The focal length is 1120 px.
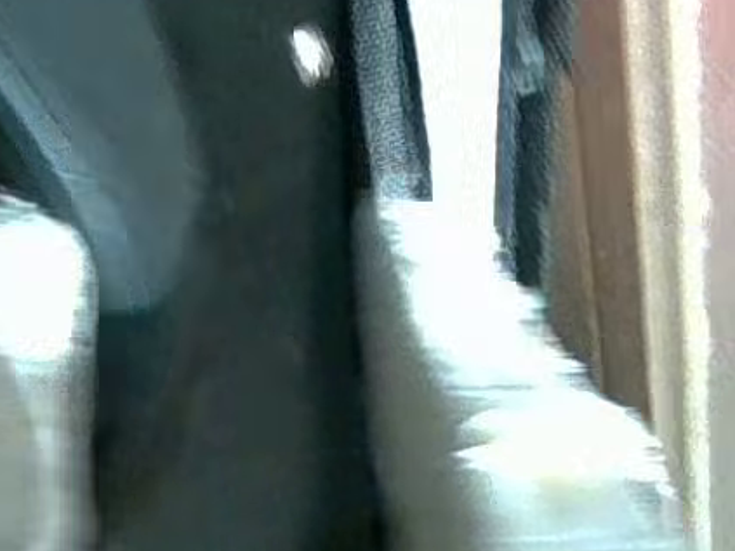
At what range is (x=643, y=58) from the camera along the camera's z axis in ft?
1.393

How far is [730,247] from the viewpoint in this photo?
0.454m

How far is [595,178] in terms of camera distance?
47.3 cm

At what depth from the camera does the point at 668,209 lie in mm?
461

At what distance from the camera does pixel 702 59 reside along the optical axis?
0.410 metres
